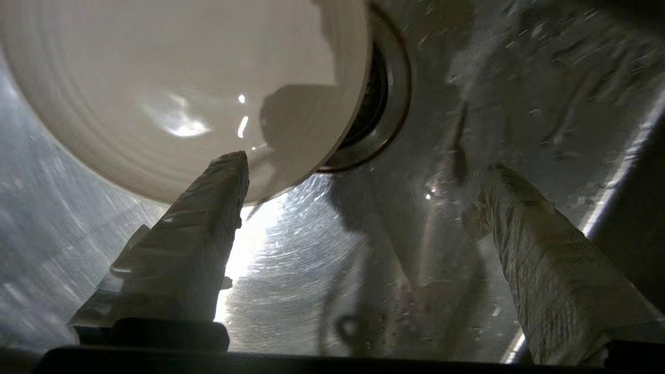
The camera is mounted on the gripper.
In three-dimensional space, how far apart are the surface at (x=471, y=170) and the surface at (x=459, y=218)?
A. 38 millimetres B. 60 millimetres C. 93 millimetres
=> A. 38 millimetres
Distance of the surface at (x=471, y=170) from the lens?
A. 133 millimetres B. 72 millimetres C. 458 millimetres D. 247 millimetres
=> D. 247 millimetres
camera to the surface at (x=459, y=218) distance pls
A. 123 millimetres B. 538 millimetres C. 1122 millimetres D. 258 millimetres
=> D. 258 millimetres
